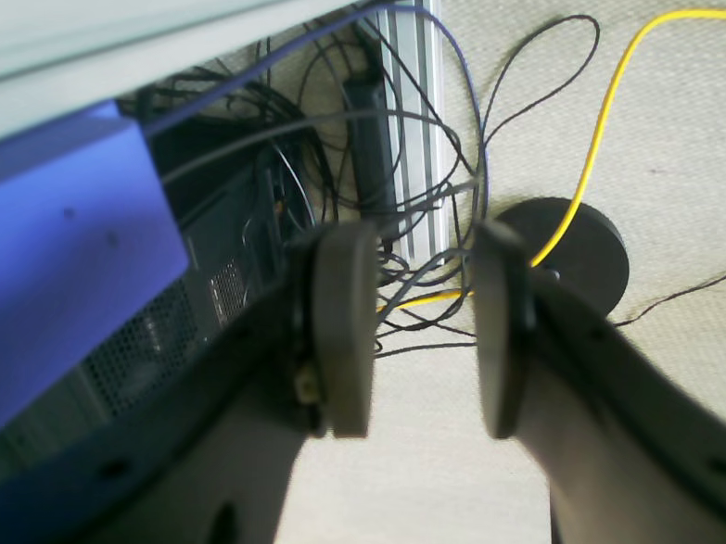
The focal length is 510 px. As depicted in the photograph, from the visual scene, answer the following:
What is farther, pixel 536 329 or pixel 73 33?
pixel 73 33

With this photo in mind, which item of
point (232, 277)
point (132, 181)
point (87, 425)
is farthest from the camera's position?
point (232, 277)

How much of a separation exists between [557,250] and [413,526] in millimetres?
868

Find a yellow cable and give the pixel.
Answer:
[659,20]

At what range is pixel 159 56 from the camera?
6.26 inches

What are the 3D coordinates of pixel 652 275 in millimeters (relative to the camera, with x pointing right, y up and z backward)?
(421, -5, -695)

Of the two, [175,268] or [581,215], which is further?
[581,215]

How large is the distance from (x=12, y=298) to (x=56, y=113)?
4.9cm

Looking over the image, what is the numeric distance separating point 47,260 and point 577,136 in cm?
63.2

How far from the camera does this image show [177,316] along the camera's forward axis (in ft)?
1.637

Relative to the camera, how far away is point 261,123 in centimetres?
67.0

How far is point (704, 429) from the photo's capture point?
5.7 centimetres

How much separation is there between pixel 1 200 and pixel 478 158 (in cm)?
61.9

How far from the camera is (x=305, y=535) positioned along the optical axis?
1386 mm

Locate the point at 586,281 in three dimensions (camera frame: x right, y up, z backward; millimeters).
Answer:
(324, -13, -704)

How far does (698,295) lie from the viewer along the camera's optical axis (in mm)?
692

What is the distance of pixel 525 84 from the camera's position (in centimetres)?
60.4

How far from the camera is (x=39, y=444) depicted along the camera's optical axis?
36.5 centimetres
